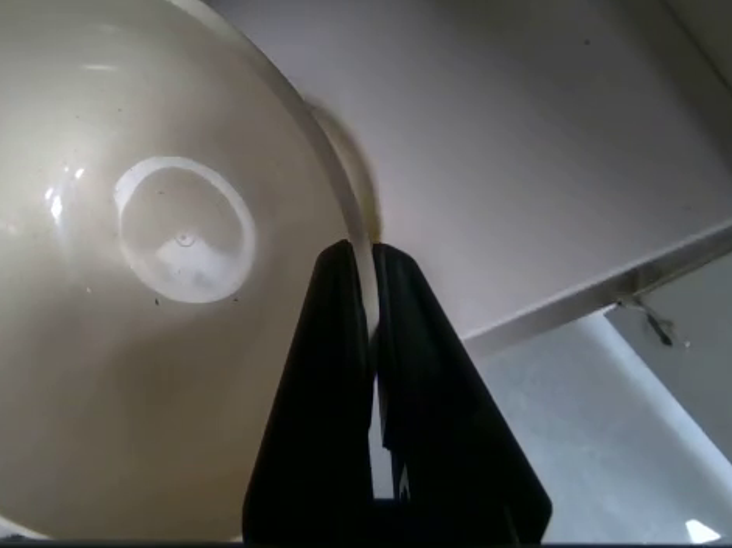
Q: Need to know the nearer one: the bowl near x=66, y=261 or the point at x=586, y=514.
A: The bowl near x=66, y=261 is nearer.
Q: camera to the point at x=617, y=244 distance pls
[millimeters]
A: 210 mm or so.
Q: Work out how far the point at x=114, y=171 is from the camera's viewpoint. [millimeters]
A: About 174 mm from the camera.
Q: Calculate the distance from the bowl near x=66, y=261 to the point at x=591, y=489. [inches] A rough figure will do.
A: About 23 in, straight-line.
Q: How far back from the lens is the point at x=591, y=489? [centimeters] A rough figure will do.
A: Around 58 cm.
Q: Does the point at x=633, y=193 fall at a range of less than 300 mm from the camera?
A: yep
